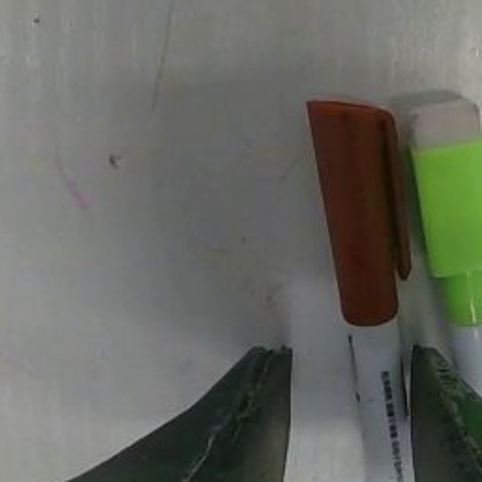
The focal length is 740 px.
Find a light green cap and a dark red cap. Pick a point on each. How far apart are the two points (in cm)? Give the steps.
Light green cap: pixel (456, 207), depth: about 12.9 cm
Dark red cap: pixel (357, 210), depth: about 13.1 cm
Gap in the image plane: about 1.7 cm
Depth gap = 13.1 - 12.9 = 0.2 cm
Total distance = sqrt(gap in the image plane^2 + depth gap^2) = sqrt(1.7^2 + 0.2^2) = 1.7 cm
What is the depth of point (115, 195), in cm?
13.9
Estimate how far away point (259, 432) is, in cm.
10.1
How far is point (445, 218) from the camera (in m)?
0.130
